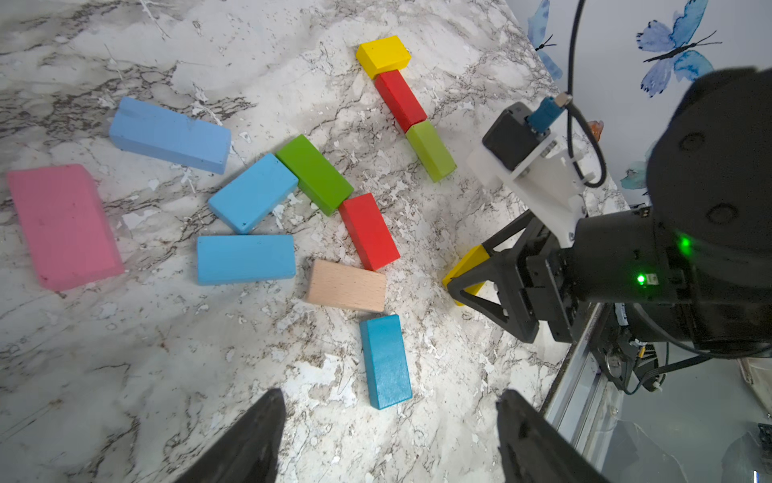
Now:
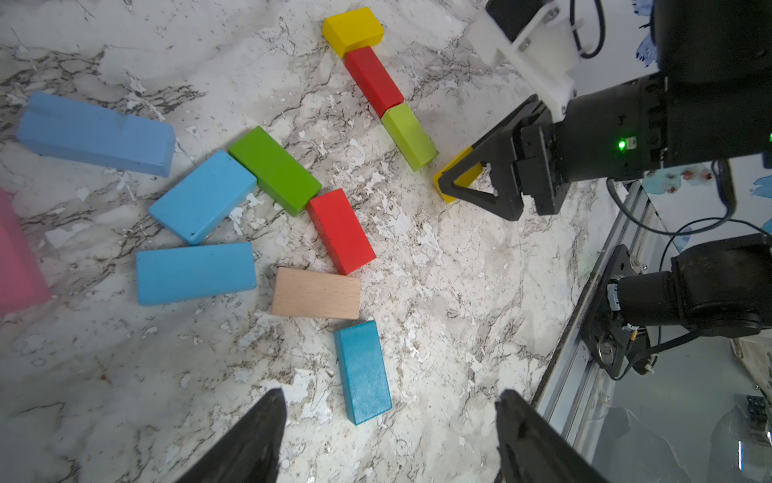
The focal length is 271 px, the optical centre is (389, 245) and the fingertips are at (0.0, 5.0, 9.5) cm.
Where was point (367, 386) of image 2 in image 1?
[390, 374]
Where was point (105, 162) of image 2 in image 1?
[173, 158]
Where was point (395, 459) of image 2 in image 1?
[412, 448]
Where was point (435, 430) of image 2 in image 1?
[450, 425]
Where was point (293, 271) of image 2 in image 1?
[327, 264]
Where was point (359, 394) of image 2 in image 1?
[382, 381]
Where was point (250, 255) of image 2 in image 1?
[292, 246]
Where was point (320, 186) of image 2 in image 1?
[352, 190]
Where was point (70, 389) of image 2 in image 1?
[135, 352]
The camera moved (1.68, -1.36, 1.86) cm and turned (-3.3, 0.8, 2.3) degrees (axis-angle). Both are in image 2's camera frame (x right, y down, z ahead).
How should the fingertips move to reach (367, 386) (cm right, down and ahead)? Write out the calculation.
Same point in image 1: (390, 374)
Lens distortion: small
With the camera's turn undone = (390, 374) rotated by (3.3, -0.8, -2.3) degrees = (391, 355)
Parallax in y = 355 − 386 = -31 px
Pixels from centre = 355 − 245 = 110 px
Depth = (focal length × move down − pixels from centre × move ahead) / parallax = (271 × (-1.36) − 110 × 1.86) / (-31) = (-368.56 − 204.6) / (-31) = -573.16 / (-31) = 18.5 cm
Right of the camera ≈ -1.5 cm
Down from the camera ≈ 9.0 cm
Offset = (right, down, depth) − fingertips = (-1.5, 9.0, 18.5) − (0.0, 5.0, 9.5) = (-1.5, 4.0, 9.0) cm
Is that point where the fingertips would close? no
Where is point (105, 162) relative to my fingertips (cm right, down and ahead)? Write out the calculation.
Same point in image 1: (173, 158)
Lens distortion: small
With the camera's turn undone = (173, 158) rotated by (3.3, -0.8, -2.3) degrees = (159, 149)
Parallax in x = 159 − 105 = 54 px
Pixels from centre = 159 − 389 = -230 px
Depth = (focal length × move right − pixels from centre × move ahead) / parallax = (271 × 1.68 − (-230) × 1.86) / 54 = (455.28 − (-427.8)) / 54 = 883.08 / 54 = 16.4 cm
Right of the camera ≈ -17.3 cm
Down from the camera ≈ -4.8 cm
Offset = (right, down, depth) − fingertips = (-17.3, -4.8, 16.4) − (0.0, 5.0, 9.5) = (-17.3, -9.8, 6.9) cm
Is that point where the fingertips would close? no
